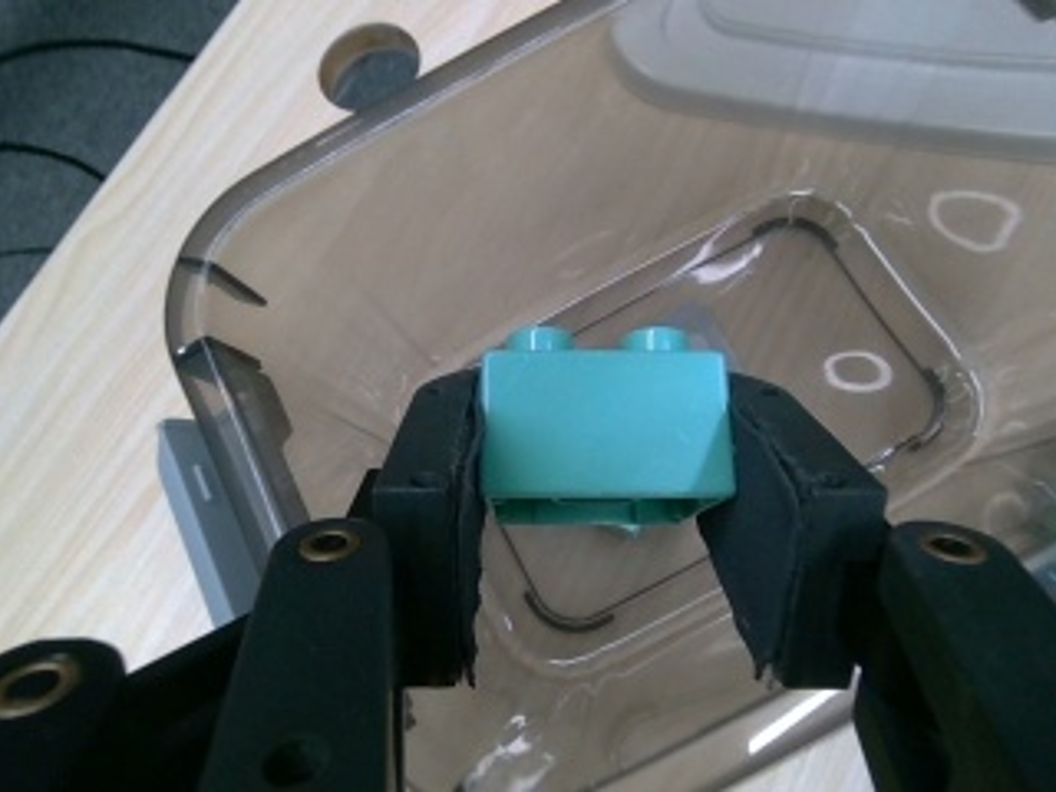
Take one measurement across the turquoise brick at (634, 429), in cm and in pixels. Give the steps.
Physical size ≈ 3.2 cm
Edge pixels: (486, 429), (727, 429)
Size in the image = 727 − 486 = 241 px
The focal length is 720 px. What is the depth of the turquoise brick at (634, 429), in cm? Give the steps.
Depth = focal length × physical size / size in the image = 720 × 3.2 / 241 = 9.6 cm
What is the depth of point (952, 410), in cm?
26.4
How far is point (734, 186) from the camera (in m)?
0.296
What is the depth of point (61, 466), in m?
0.304
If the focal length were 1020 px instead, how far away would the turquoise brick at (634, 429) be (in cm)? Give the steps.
Depth = focal length × physical size / size in the image = 1020 × 3.2 / 241 = 13.5 cm
